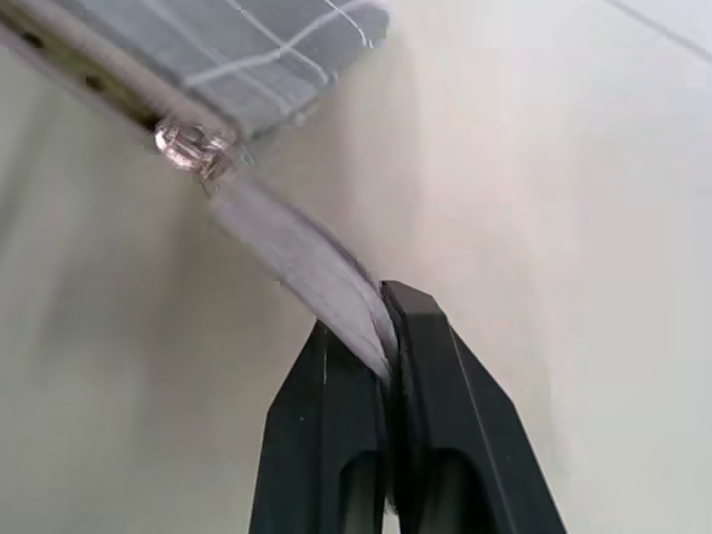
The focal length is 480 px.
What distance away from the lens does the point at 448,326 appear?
0.073 metres

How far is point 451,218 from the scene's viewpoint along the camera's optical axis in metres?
0.151

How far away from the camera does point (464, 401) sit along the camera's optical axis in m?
0.063

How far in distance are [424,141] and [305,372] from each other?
0.115m

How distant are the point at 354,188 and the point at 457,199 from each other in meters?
0.034

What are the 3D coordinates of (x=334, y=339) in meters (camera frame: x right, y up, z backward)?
(-0.003, -0.011, -0.070)

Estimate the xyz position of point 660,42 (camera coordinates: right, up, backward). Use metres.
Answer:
(0.132, 0.097, -0.205)

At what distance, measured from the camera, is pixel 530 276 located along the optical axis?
144mm

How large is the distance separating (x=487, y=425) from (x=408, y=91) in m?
0.134

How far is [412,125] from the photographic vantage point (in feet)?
0.534

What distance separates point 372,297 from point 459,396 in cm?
2.0

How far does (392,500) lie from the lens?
0.066 meters

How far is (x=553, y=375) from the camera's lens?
129mm

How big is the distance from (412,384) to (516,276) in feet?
0.295

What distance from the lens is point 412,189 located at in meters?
0.153

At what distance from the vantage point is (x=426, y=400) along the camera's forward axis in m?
0.062

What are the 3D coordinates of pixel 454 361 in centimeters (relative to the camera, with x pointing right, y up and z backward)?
(1.4, -1.3, -6.7)
